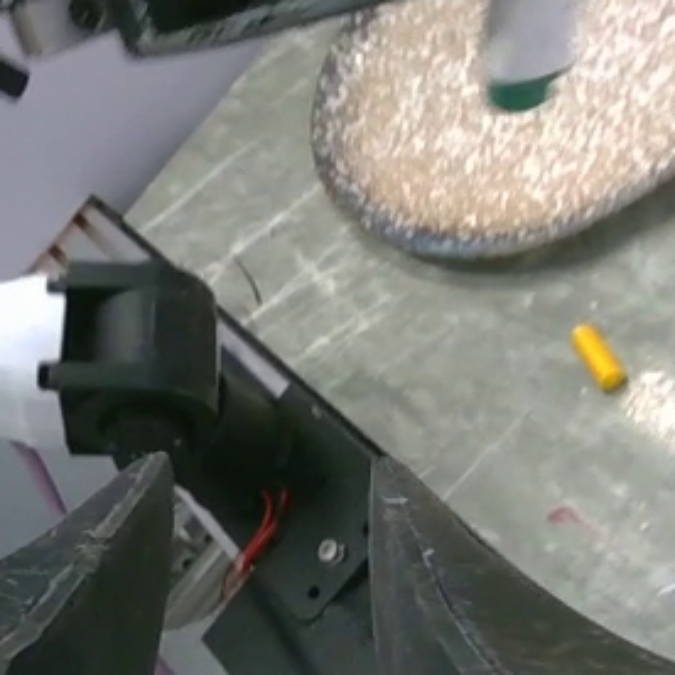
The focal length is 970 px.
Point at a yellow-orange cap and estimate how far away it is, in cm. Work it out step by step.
Position in the image: (597, 357)
Opposite edges: (580, 327), (616, 388)
Size in pixels = √((616 − 580)² + (388 − 327)²) = 71 px
True size ≈ 3.3 cm
Depth = focal length × true size ÷ size in pixels = 970 × 3.3 ÷ 71 = 45.1 cm
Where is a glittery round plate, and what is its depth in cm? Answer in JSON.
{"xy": [651, 3], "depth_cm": 50.6}
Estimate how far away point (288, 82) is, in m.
0.67
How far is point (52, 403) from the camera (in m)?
0.40
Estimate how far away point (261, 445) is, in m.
0.48
